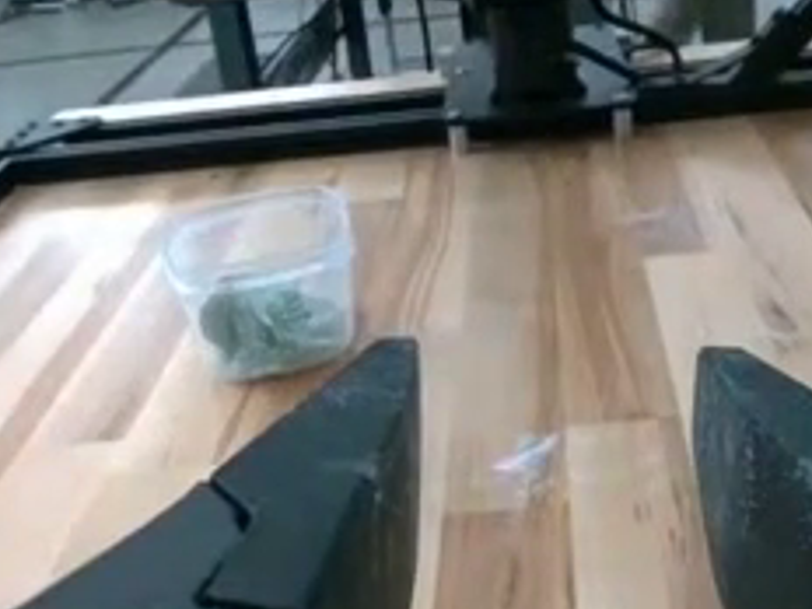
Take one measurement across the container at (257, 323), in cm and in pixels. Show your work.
Real size ≈ 7.5 cm
Edge pixels: (179, 299), (351, 270)
Size in the image = √((351 - 179)² + (299 - 270)²) = 174 px
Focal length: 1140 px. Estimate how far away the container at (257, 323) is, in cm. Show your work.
Distance = focal length × real size / size in the image = 1140 × 7.5 / 174 = 49.1 cm
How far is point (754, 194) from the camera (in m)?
0.62
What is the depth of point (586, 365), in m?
0.48
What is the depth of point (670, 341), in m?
0.49
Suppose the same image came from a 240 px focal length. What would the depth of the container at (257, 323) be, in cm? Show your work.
Distance = focal length × real size / size in the image = 240 × 7.5 / 174 = 10.3 cm
